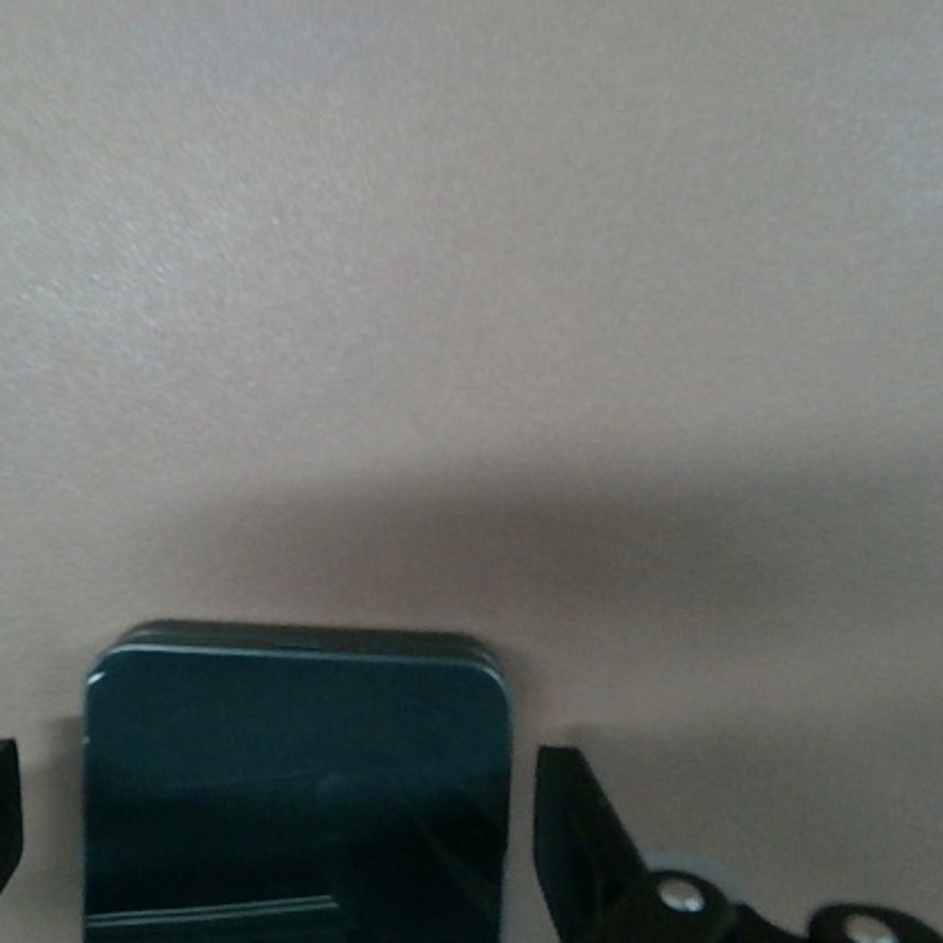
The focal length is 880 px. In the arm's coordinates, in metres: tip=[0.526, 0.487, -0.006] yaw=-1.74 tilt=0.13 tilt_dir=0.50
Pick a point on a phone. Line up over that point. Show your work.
Phone: at (300, 785)
Spot straight below the gripper: (285, 767)
Offset right in the image ≈ 0.006 m
Offset up in the image ≈ 0.003 m
Image right, in the arm's axes = (cos(yaw), sin(yaw)) = (cos(-1.74), sin(-1.74)) = (-0.168, -0.986)
Image up, in the arm's axes = (-sin(yaw), cos(yaw)) = (0.986, -0.168)
Move = offset right × image right + offset up × image up = 0.006 × (-0.168, -0.986) + 0.003 × (0.986, -0.168) = (0.002, -0.006) m
Goal = tip + move = (0.526, 0.487) + (0.002, -0.006) = (0.528, 0.481) m
Length of the move = √(0.002² + (-0.006)²) = 0.006 m
Lined up before the move (within 0.02 m)? 0.006 < 0.02, so yes
